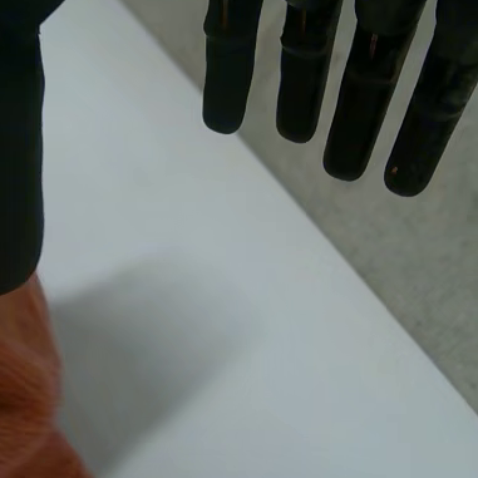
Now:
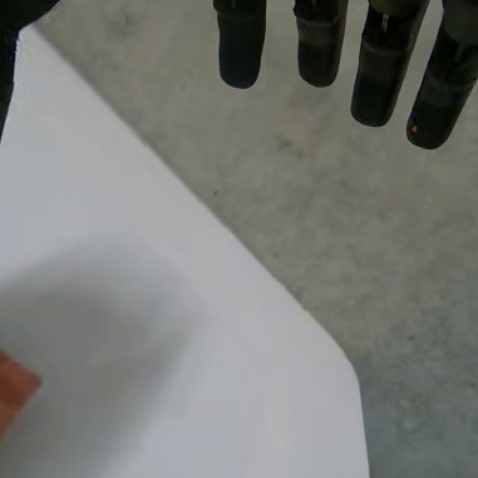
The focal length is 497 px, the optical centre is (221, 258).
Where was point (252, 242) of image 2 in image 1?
[450, 371]
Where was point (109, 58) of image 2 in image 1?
[332, 202]
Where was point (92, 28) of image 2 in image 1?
[319, 178]
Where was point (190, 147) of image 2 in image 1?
[397, 282]
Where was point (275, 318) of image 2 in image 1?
[473, 455]
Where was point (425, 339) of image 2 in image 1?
out of view
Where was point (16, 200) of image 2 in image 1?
[291, 372]
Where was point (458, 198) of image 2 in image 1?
out of view
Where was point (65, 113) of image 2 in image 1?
[302, 264]
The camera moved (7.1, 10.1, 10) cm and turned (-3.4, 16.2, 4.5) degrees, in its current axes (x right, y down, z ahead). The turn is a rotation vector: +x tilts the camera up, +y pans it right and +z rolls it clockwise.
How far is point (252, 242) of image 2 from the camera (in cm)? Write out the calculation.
In image 1: (450, 371)
Lens distortion: small
With the camera's turn undone = (450, 371) rotated by (3.4, -16.2, -4.5) degrees = (300, 321)
Disparity in y = 321 - 242 = 79 px
Pixels from centre = 321 - 258 = 63 px
Depth = (focal length * move down - pixels from centre * move ahead) / disparity = (497 * 10.1 - 63 * 10) / 79 = (5019.7 - 630) / 79 = 4389.7 / 79 = 55.6 cm
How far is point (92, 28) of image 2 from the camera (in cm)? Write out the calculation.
In image 1: (319, 178)
Lens distortion: small
With the camera's turn undone = (319, 178) rotated by (3.4, -16.2, -4.5) degrees = (170, 147)
Disparity in y = 147 - 28 = 119 px
Pixels from centre = 147 - 258 = -111 px
Depth = (focal length * move down - pixels from centre * move ahead) / disparity = (497 * 10.1 - (-111) * 10) / 119 = (5019.7 - (-1110)) / 119 = 6129.7 / 119 = 51.5 cm
